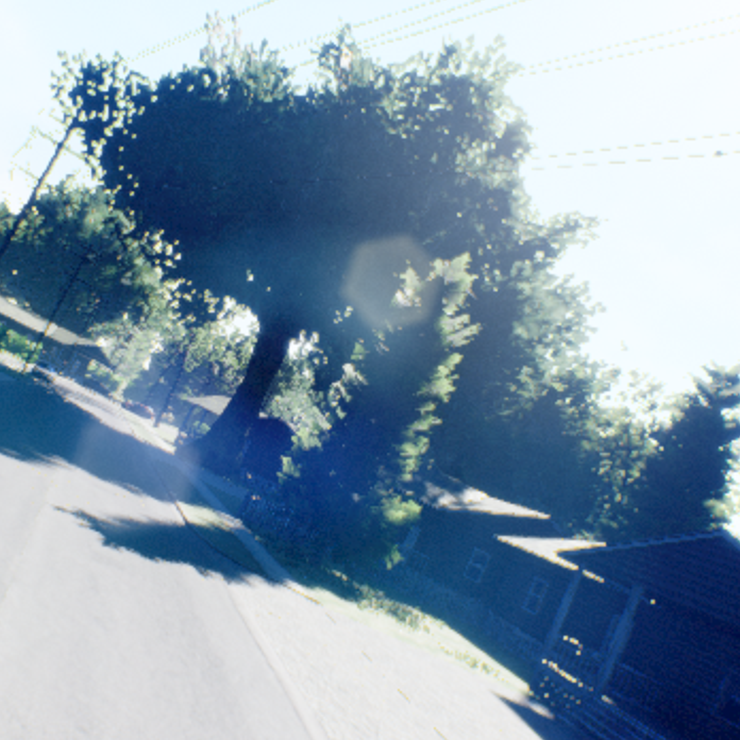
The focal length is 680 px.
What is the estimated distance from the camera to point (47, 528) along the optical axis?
12.2 metres

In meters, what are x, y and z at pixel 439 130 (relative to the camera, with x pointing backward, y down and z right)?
(-59.70, -20.63, 5.59)

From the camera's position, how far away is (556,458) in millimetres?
59641

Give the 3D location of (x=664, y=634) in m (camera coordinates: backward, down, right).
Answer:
(-26.31, 9.54, 10.39)

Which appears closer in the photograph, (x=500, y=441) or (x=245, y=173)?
(x=245, y=173)

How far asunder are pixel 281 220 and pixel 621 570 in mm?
30674

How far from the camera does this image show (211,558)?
57.5 feet

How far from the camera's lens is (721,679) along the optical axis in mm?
23879

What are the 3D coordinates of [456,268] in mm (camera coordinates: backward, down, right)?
(-29369, -4270, 3442)

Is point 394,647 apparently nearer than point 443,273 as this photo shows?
Yes

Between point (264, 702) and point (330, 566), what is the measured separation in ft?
67.6

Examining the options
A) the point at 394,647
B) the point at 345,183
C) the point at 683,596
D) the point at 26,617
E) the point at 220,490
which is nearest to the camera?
the point at 26,617

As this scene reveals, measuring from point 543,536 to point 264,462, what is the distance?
102 feet

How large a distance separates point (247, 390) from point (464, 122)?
28.7 metres

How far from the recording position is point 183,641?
1004 centimetres

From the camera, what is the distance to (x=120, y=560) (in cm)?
1268

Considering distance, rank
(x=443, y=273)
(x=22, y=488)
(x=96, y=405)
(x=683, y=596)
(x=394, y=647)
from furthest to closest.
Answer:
(x=96, y=405), (x=443, y=273), (x=683, y=596), (x=394, y=647), (x=22, y=488)

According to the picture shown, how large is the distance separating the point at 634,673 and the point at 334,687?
1717 centimetres

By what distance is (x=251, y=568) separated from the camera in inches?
732

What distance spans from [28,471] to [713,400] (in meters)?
53.4

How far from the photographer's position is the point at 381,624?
841 inches

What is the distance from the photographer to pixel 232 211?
44148 mm

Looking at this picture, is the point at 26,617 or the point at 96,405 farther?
the point at 96,405
